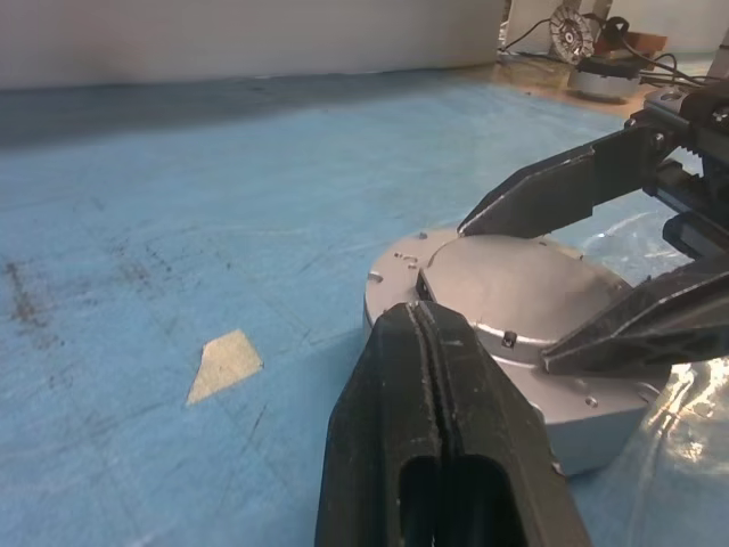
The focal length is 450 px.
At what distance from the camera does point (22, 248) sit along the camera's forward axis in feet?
0.69

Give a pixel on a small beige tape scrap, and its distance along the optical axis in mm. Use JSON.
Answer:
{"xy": [224, 361], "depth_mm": 158}

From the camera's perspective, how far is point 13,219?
0.23 m

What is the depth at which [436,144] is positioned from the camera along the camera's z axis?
15.90 inches

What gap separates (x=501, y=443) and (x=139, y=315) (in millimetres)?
158

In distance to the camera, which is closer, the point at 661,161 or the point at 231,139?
the point at 661,161

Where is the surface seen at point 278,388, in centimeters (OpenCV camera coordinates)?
(-2.9, 3.8, 15.1)

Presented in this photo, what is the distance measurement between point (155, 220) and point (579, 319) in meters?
0.21

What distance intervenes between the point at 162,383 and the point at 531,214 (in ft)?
0.46

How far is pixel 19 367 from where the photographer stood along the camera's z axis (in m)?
0.15

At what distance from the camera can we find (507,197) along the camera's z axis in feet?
0.50

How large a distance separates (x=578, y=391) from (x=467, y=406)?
63 mm

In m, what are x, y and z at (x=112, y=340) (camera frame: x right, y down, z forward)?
(-0.093, 0.024, 0.164)

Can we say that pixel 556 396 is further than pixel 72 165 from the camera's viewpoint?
No

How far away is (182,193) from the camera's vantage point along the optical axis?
27.1 cm

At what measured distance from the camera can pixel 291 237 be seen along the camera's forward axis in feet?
0.78

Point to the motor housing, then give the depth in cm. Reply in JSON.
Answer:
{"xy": [599, 426], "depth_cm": 11.3}

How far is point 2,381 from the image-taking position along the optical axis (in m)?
0.14

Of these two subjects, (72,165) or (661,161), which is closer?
(661,161)
